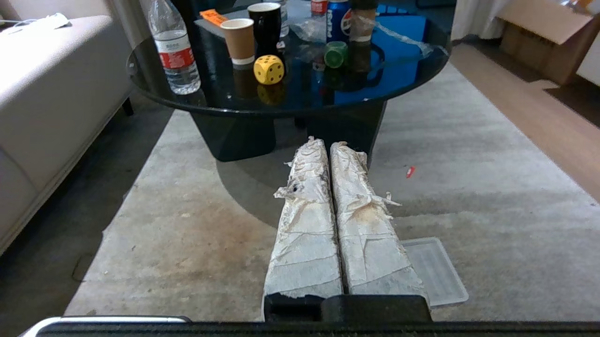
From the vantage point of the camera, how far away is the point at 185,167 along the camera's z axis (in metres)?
1.162

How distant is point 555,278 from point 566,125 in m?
0.816

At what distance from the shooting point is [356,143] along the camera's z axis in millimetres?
963

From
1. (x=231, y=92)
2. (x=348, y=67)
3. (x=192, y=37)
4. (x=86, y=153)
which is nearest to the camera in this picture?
(x=231, y=92)

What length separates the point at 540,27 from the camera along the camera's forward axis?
1518 mm

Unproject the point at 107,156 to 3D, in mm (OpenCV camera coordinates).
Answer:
(-792, -57, 1244)

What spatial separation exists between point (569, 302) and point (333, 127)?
751 mm

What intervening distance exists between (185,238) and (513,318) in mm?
875

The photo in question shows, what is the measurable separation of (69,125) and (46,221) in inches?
13.04

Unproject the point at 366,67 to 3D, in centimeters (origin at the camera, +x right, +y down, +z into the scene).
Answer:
(16.2, -24.7, 72.4)

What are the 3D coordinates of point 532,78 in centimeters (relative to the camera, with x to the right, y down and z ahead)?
(122.4, -48.2, 155.8)

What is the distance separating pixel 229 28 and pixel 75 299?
2.615 ft

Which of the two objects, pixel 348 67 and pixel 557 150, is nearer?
pixel 348 67

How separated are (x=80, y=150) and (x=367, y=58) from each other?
38.25 inches

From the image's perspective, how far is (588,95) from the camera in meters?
1.397

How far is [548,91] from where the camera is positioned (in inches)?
57.44

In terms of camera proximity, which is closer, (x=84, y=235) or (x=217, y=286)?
(x=217, y=286)

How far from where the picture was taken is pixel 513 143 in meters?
1.159

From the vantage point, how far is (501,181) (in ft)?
3.314

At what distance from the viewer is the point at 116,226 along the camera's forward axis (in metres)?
0.958

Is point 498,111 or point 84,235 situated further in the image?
point 498,111

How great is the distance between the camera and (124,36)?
1.298 metres

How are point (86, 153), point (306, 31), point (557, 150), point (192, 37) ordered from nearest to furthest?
1. point (306, 31)
2. point (192, 37)
3. point (557, 150)
4. point (86, 153)
